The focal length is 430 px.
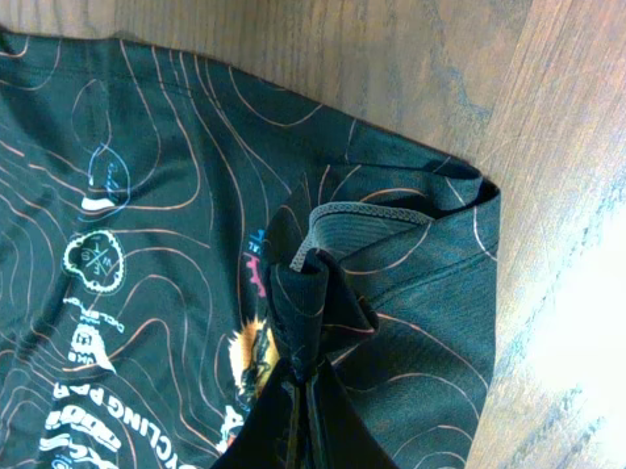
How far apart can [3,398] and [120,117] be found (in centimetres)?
25.5

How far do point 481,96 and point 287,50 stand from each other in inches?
3.07

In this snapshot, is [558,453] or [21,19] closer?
[558,453]

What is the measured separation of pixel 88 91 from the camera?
8.54 inches

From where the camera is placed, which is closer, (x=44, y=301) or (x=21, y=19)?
(x=21, y=19)

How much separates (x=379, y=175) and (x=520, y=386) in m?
0.098

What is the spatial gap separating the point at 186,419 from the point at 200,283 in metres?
0.086

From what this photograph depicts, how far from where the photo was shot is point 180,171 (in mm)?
204

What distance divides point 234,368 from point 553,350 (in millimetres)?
139

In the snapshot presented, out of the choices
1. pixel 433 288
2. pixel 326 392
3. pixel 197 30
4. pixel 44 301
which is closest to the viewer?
pixel 326 392

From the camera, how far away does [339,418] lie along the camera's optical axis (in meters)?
0.066

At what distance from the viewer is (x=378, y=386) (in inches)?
6.80

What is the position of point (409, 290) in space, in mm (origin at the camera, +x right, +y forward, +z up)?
(37, 166, -22)

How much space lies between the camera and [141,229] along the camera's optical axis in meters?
0.223

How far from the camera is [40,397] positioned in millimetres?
296

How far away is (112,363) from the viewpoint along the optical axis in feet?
0.837

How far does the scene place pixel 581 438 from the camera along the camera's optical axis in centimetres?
16.1

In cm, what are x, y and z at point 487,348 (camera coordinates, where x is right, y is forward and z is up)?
(6.7, 16.7, -4.4)

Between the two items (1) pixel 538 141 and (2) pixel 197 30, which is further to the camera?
(2) pixel 197 30

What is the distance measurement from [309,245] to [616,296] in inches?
4.32

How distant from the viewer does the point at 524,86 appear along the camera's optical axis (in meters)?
0.144

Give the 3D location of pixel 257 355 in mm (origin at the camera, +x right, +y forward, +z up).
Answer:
(-27, 202, -58)

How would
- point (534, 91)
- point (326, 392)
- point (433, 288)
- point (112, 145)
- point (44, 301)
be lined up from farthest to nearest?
point (44, 301) → point (112, 145) → point (433, 288) → point (534, 91) → point (326, 392)
